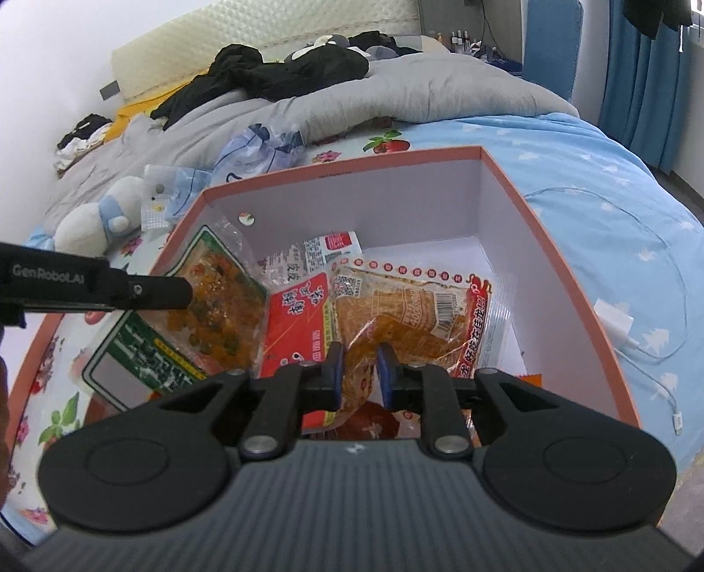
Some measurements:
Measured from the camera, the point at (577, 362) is 15.5 cm away.
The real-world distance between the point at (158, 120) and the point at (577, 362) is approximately 122.8 cm.
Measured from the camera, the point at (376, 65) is 83.3 cm away.
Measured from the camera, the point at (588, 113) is 153.2 cm away.
